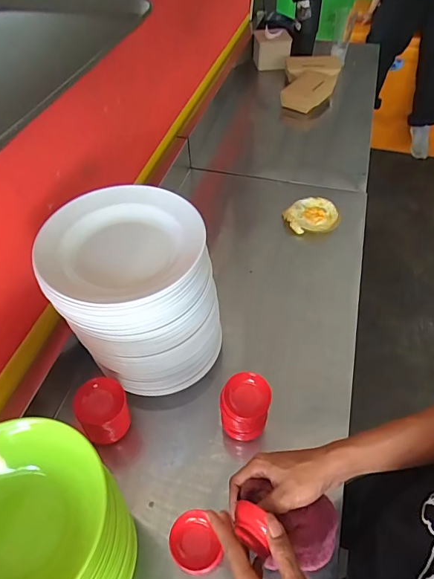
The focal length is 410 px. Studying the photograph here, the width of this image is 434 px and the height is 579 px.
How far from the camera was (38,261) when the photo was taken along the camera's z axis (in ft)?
1.68

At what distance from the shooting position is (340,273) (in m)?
1.02

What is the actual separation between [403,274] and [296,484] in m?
1.93

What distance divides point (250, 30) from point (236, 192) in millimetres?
834

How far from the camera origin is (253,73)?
168.0 centimetres

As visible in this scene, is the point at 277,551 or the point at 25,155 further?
the point at 25,155

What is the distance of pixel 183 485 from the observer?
0.63 metres

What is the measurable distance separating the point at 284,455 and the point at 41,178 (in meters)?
0.53

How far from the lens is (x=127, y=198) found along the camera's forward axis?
60.9cm

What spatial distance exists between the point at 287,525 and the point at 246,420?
15.8cm

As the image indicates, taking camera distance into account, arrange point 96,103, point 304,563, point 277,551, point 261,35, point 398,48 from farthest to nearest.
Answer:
point 398,48 → point 261,35 → point 96,103 → point 304,563 → point 277,551

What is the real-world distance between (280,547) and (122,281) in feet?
1.16

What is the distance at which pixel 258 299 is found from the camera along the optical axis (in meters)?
0.96

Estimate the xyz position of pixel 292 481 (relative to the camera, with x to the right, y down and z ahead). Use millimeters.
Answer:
(83, 210, 451)

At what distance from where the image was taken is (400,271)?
7.035 ft

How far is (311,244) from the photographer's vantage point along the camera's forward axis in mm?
1036

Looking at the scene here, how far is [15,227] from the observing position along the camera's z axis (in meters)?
0.58

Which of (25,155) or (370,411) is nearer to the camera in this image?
(25,155)

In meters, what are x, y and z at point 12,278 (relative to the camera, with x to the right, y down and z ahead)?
(-0.291, -0.016, 0.587)

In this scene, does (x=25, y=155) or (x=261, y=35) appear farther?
(x=261, y=35)

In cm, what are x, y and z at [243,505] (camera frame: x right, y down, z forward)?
(2.9, 23.5, 45.1)

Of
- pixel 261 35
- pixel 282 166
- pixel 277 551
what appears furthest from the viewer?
pixel 282 166

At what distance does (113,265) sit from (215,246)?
1.365ft
